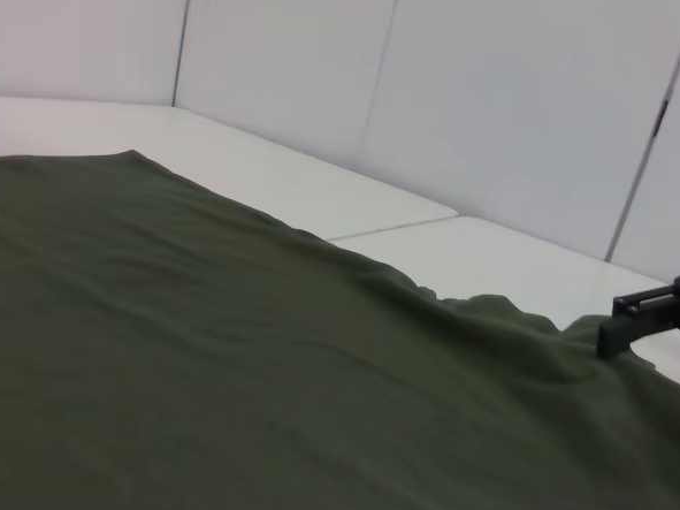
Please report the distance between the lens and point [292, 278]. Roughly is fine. ~54 centimeters
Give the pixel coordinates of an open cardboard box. Can't see any open cardboard box
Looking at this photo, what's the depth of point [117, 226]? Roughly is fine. ~57 centimeters
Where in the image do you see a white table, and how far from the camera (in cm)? [349, 204], 81 centimeters
